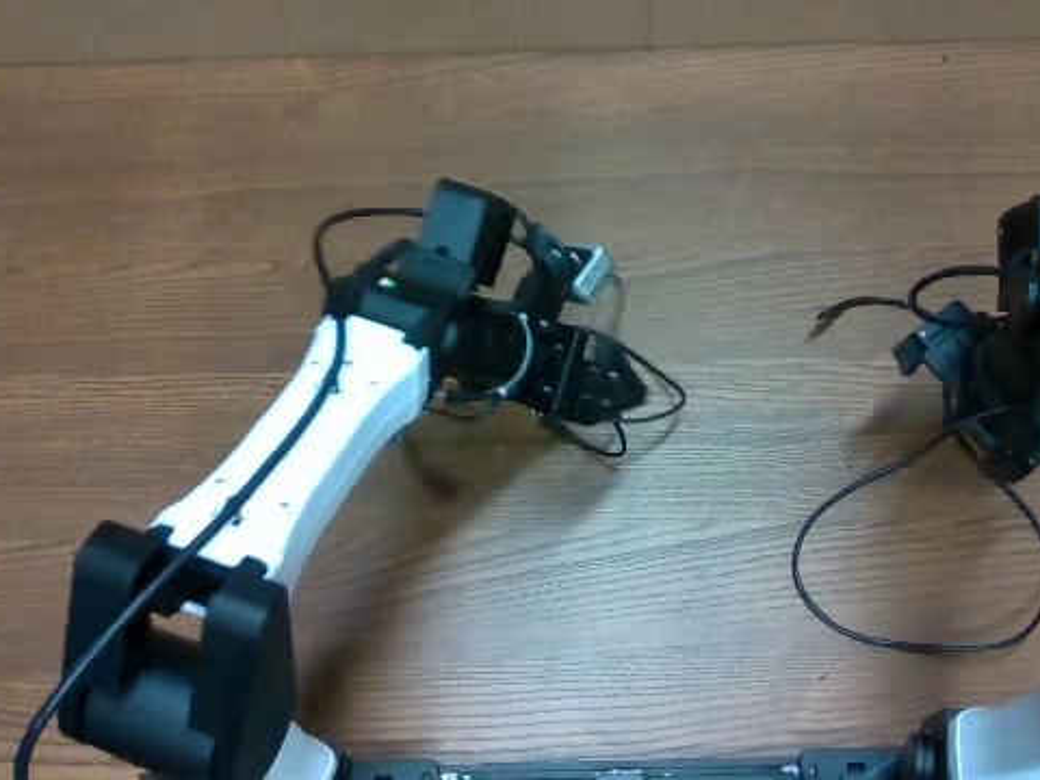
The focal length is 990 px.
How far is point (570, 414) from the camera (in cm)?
71.1
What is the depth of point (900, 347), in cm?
79.9
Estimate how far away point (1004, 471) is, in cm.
76.3
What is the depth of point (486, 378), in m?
0.690
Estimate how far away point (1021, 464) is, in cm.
76.0
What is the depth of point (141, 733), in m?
0.445
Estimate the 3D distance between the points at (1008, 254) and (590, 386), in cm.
30.7
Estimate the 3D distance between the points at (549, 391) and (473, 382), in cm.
5.4
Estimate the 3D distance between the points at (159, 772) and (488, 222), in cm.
37.5
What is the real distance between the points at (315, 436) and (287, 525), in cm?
5.4
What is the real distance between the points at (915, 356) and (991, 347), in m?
0.100
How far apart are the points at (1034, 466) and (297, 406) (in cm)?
56.1
